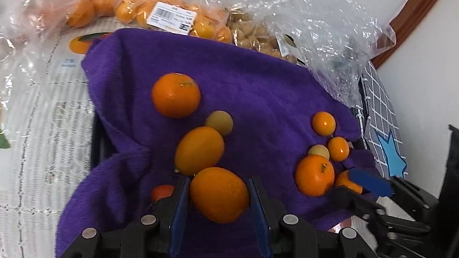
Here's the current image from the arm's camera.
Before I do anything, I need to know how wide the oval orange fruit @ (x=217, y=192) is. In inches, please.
1.4
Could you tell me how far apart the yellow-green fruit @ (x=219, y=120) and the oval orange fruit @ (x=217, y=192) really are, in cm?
7.6
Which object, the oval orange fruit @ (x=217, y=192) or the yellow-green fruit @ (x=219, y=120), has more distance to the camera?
yellow-green fruit
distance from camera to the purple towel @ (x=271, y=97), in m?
0.245
